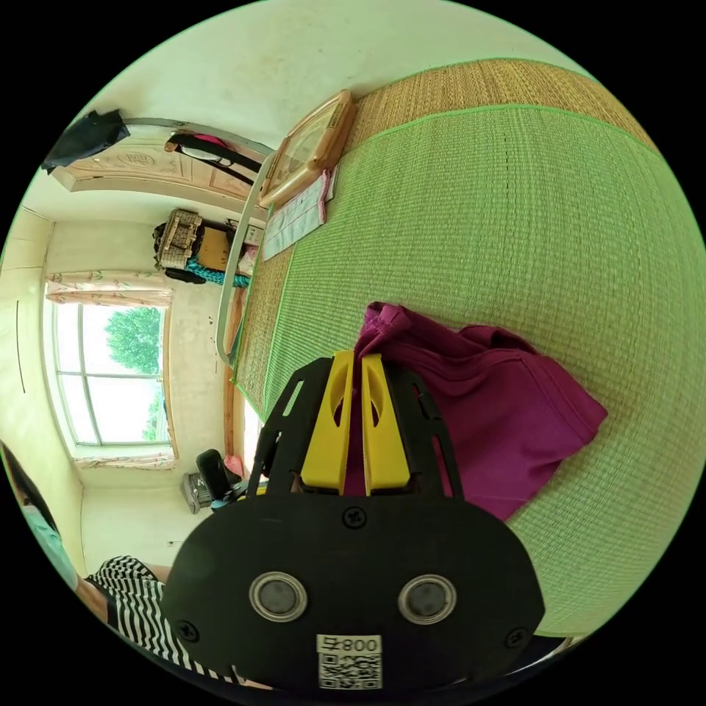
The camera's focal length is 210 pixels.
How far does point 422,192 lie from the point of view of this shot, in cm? About 22.9 cm.
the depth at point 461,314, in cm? About 20.4 cm.
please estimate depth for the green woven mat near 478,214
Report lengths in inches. About 7.1 in.
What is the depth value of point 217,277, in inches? About 68.9 in.
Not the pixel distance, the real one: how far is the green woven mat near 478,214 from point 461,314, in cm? About 12.6 cm.
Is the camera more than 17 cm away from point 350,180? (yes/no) Yes.
